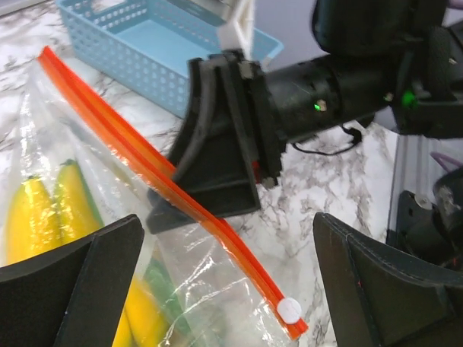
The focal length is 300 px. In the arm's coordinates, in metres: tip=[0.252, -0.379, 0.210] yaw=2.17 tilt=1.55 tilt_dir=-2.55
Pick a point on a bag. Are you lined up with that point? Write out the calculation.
Bag: pixel (204, 302)
Where the gripper would land if lowered straight down: (205, 271)
Offset right in the image ≈ 0.002 m
Offset up in the image ≈ -0.016 m
Image right, in the arm's axes = (cos(yaw), sin(yaw)) = (cos(2.17), sin(2.17)) = (-0.564, 0.826)
Image up, in the arm's axes = (-sin(yaw), cos(yaw)) = (-0.826, -0.564)
Move = offset right * image right + offset up * image up = 0.002 * (-0.564, 0.826) + (-0.016) * (-0.826, -0.564) = (0.012, 0.011) m
Target = tip + move = (0.252, -0.379) + (0.012, 0.011) = (0.264, -0.368) m
Length of the move = sqrt(0.012^2 + 0.011^2) = 0.016 m
Lined up (within 0.02 m)? 0.016 < 0.02, so yes
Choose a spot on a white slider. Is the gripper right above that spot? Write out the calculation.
White slider: pixel (236, 33)
Where the gripper would land if lowered straight down: (205, 271)
Offset right in the image ≈ -0.005 m (measured parallel to the ground, though from here the point appears right of the landing spot)
Offset up in the image ≈ 0.109 m
Image right, in the arm's axes = (cos(yaw), sin(yaw)) = (cos(2.17), sin(2.17)) = (-0.564, 0.826)
Image up, in the arm's axes = (-sin(yaw), cos(yaw)) = (-0.826, -0.564)
Move = offset right * image right + offset up * image up = -0.005 * (-0.564, 0.826) + 0.109 * (-0.826, -0.564) = (-0.087, -0.066) m
Target = tip + move = (0.252, -0.379) + (-0.087, -0.066) = (0.165, -0.445) m
Length of the move = sqrt((-0.087)^2 + (-0.066)^2) = 0.109 m
Lined up (within 0.02 m)? 0.109 >= 0.02, so no
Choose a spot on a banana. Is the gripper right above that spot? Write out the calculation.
Banana: pixel (33, 233)
Where the gripper would land if lowered straight down: (205, 271)
Offset right in the image ≈ -0.115 m
Offset up in the image ≈ 0.019 m
Image right, in the arm's axes = (cos(yaw), sin(yaw)) = (cos(2.17), sin(2.17)) = (-0.564, 0.826)
Image up, in the arm's axes = (-sin(yaw), cos(yaw)) = (-0.826, -0.564)
Move = offset right * image right + offset up * image up = -0.115 * (-0.564, 0.826) + 0.019 * (-0.826, -0.564) = (0.049, -0.106) m
Target = tip + move = (0.252, -0.379) + (0.049, -0.106) = (0.301, -0.485) m
Length of the move = sqrt(0.049^2 + (-0.106)^2) = 0.117 m
Lined up (within 0.02 m)? 0.117 >= 0.02, so no
